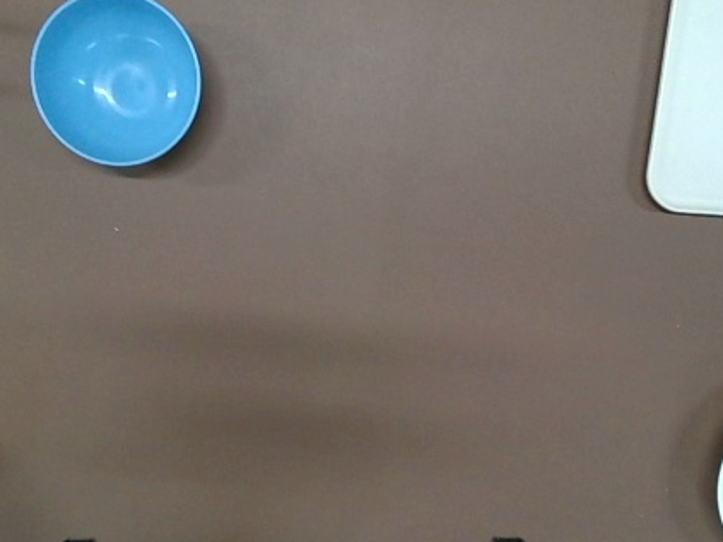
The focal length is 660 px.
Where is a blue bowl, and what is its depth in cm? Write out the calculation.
Position in the image: (115, 67)
Edges: (31, 76), (200, 76)
Size in pixels = 200 − 31 = 169 px
Real size ≈ 13.3 cm
Depth = focal length × real size ÷ size in pixels = 660 × 13.3 ÷ 169 = 51.9 cm
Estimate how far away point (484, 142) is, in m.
0.582
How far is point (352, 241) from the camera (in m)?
0.598
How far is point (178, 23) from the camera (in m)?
0.511
